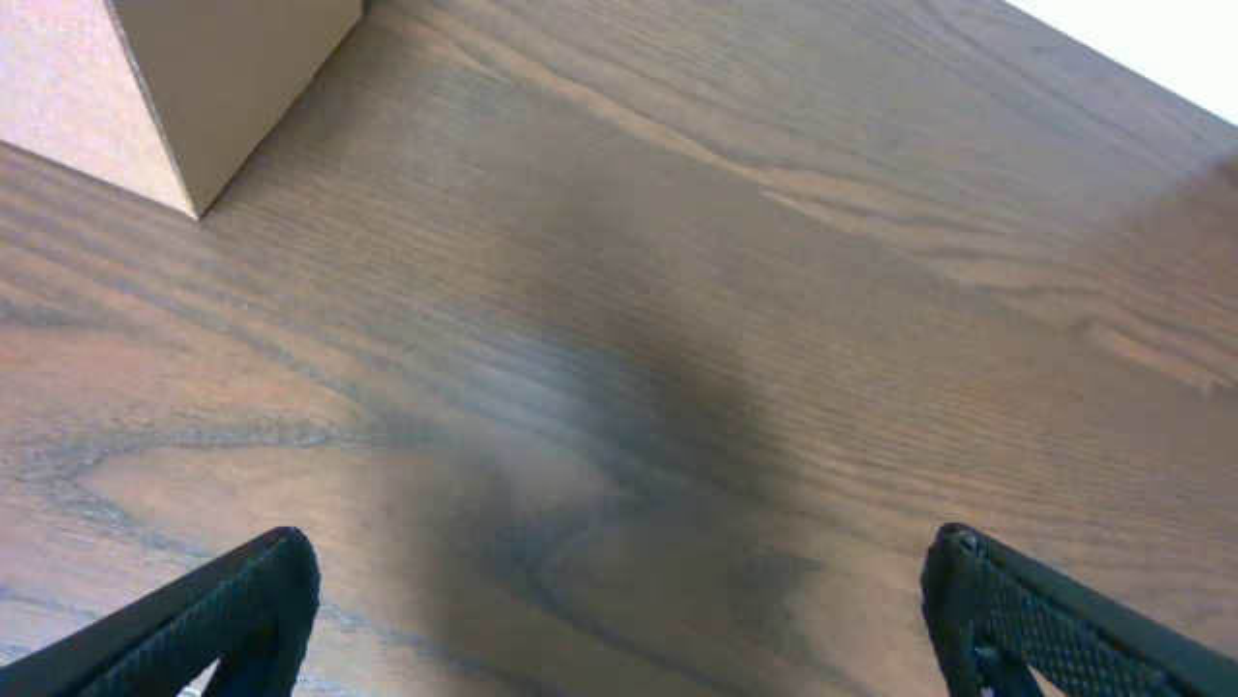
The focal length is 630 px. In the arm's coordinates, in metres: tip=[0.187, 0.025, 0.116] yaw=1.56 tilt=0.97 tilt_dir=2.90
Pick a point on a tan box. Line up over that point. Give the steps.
Tan box: at (151, 84)
Spot straight below the gripper: (486, 636)
Gap right in the picture ≈ -0.120 m
Gap up in the picture ≈ 0.136 m
Picture right, in the arm's axes = (cos(yaw), sin(yaw)) = (cos(1.56), sin(1.56)) = (0.011, 1.000)
Picture up, in the arm's axes = (-sin(yaw), cos(yaw)) = (-1.000, 0.011)
Move = gap right × picture right + gap up × picture up = -0.120 × (0.011, 1.000) + 0.136 × (-1.000, 0.011) = (-0.137, -0.119) m
Target = tip + move = (0.187, 0.025) + (-0.137, -0.119) = (0.050, -0.094) m
Distance to move = √((-0.137)² + (-0.119)²) = 0.181 m
Lined up before the move (within 0.02 m)? 0.181 ≥ 0.02, so no
